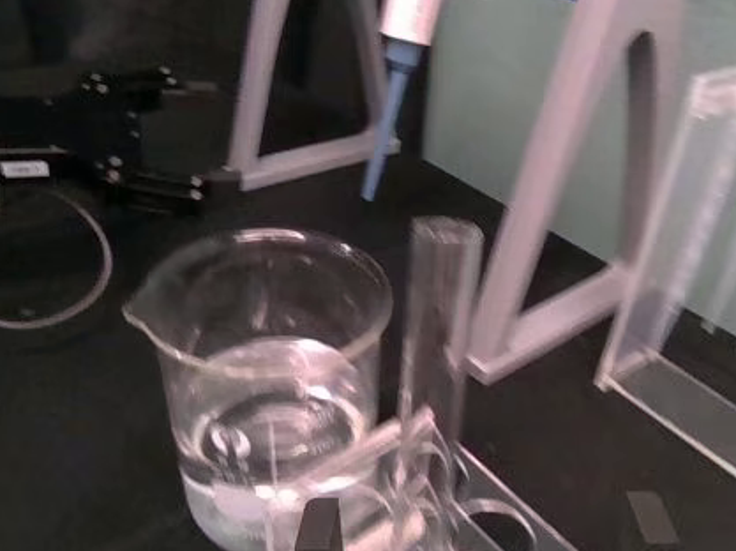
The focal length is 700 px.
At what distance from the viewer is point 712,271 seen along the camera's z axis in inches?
30.52

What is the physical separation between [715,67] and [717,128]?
0.453m

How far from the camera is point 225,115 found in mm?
709

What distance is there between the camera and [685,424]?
1.252 ft

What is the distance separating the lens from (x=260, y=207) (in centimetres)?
57.0

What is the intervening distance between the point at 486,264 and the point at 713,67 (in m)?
0.380

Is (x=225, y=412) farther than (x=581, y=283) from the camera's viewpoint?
No

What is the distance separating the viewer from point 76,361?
1.354 feet

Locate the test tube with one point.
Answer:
(435, 339)

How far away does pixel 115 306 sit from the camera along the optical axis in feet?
1.496

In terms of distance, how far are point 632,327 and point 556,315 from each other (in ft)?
0.243

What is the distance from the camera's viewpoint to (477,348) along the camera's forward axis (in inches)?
16.12

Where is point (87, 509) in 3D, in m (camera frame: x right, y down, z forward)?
(-0.130, 0.110, 0.331)

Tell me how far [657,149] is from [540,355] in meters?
0.145

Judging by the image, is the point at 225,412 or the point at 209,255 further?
the point at 209,255

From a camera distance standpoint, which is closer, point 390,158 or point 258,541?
point 258,541

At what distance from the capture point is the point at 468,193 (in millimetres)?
610

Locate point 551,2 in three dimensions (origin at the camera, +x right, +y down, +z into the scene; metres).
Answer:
(0.221, -0.327, 0.828)
